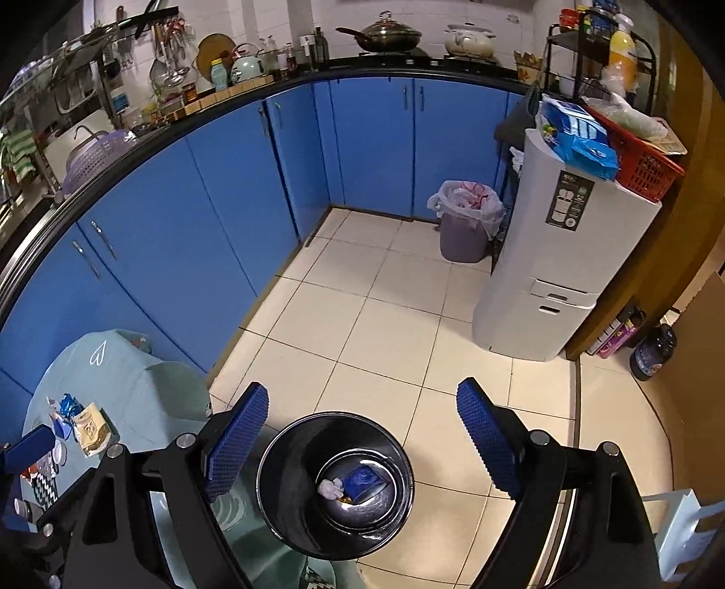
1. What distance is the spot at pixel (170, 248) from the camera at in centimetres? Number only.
60.2
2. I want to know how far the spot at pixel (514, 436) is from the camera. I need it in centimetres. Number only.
7.0
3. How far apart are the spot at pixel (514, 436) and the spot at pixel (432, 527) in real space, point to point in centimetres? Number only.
76.1
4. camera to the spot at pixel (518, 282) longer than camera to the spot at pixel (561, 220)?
Yes
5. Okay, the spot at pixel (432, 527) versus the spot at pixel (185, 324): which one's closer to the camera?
spot at pixel (432, 527)
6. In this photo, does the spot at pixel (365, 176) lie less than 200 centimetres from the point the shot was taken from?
Yes
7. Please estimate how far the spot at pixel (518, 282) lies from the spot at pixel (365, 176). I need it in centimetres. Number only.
90.9
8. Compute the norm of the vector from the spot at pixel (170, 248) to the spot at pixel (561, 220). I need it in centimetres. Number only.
93.6
